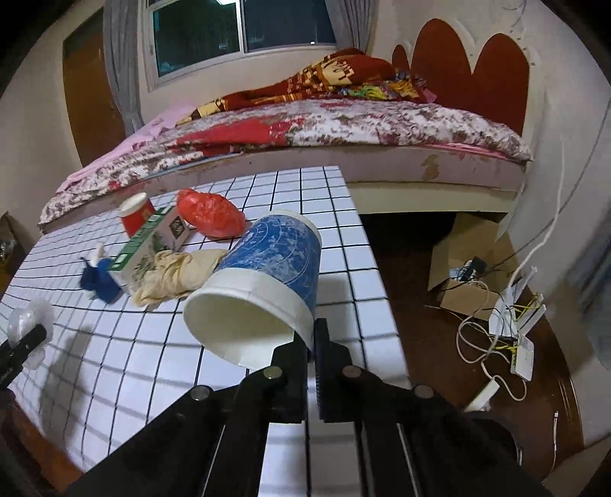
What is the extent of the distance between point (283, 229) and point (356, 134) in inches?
17.54

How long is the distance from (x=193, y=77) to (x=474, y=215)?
211.0 cm

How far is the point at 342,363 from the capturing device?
8.1cm

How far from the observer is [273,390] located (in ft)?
0.23

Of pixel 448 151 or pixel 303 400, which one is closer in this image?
pixel 303 400

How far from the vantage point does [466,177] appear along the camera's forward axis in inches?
20.84

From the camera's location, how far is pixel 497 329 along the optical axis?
55.6 cm

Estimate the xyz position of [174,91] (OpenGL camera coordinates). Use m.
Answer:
(-1.101, 1.419, -1.315)

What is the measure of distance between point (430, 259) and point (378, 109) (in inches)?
23.21

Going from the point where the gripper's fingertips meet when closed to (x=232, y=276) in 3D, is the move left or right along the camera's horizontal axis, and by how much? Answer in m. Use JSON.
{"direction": "left", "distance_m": 0.033}

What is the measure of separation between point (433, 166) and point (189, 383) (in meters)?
0.66

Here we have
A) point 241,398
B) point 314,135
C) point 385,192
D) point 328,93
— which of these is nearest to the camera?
point 241,398

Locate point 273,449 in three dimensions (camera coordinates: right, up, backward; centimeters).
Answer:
(-2.3, -12.5, -12.1)

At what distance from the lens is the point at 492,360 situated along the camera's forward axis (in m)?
0.51

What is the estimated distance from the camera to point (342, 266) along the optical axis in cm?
24.1

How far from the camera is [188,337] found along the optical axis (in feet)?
0.64

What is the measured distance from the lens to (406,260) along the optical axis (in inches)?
33.31

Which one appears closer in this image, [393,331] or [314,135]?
[393,331]

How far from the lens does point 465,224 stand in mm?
717

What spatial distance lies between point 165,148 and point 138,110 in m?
1.73

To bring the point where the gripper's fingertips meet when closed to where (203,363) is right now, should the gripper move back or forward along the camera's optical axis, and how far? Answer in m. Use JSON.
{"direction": "forward", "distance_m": 0.044}

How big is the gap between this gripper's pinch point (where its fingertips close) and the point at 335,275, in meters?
0.11

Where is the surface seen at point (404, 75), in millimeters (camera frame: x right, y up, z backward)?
(538, 1041, -907)

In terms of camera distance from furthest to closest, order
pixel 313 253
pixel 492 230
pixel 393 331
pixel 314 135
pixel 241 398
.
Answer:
pixel 492 230 > pixel 314 135 > pixel 393 331 > pixel 313 253 > pixel 241 398

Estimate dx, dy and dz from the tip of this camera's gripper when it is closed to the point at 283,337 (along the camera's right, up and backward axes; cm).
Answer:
(-1.6, -0.9, -1.1)

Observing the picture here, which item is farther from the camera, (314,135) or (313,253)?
(314,135)

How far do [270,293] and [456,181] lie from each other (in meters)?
0.67
